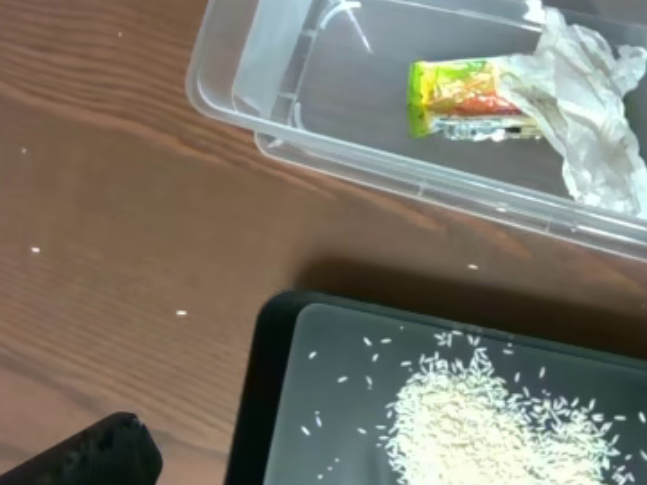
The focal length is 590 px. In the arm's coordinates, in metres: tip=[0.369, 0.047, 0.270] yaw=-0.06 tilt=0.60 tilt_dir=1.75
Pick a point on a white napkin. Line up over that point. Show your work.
White napkin: pixel (563, 83)
Going straight down, the gripper lands at: (477, 343)
Gap right in the image ≈ 0.050 m
Gap up in the image ≈ 0.144 m
Image right, in the arm's axes = (cos(yaw), sin(yaw)) = (cos(-0.06), sin(-0.06)) = (0.998, -0.060)
Image up, in the arm's axes = (-sin(yaw), cos(yaw)) = (0.060, 0.998)
Move = gap right * image right + gap up * image up = 0.050 * (0.998, -0.060) + 0.144 * (0.060, 0.998) = (0.059, 0.141) m
Goal = tip + move = (0.369, 0.047) + (0.059, 0.141) = (0.428, 0.188) m
Distance to move = sqrt(0.059^2 + 0.141^2) = 0.153 m
Lined up already (within 0.02 m)? 0.153 >= 0.02, so no
